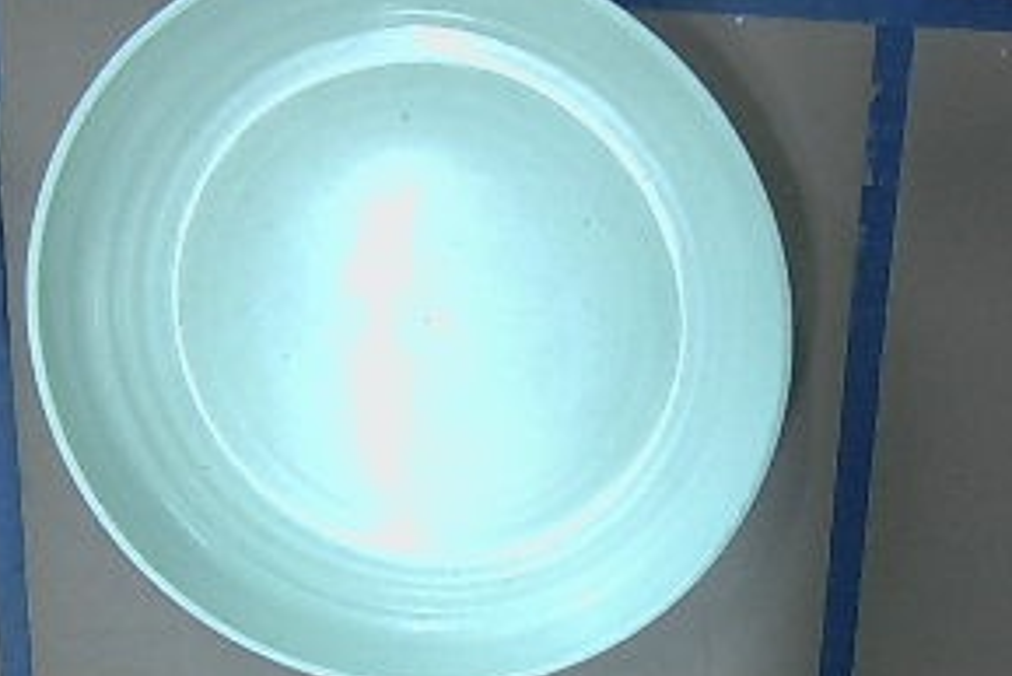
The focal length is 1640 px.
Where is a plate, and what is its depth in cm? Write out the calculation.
Location: (407, 306)
Opposite edges: (29, 313), (789, 313)
Size in the image = 789 - 29 = 760 px
Actual size ≈ 19.3 cm
Depth = focal length · actual size / size in the image = 1640 · 19.3 / 760 = 41.6 cm
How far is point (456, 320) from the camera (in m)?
0.435
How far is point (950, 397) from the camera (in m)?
0.448
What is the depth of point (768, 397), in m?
0.427
